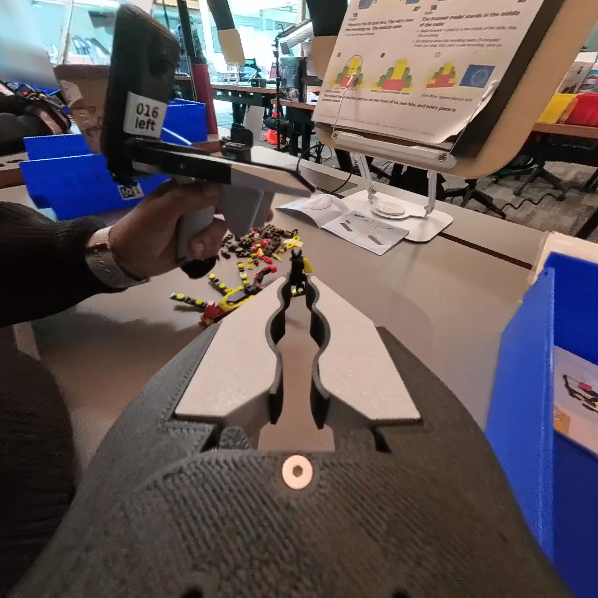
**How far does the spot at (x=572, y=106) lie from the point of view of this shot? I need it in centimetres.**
The spot at (x=572, y=106) sits about 111.5 cm away.

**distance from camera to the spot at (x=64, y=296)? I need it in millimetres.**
About 230 mm.

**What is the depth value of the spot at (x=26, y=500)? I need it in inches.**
About 6.4 in.

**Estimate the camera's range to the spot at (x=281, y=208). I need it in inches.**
It's roughly 21.6 in from the lens.

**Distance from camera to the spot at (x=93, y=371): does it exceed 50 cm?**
no

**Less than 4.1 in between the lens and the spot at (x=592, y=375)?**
no

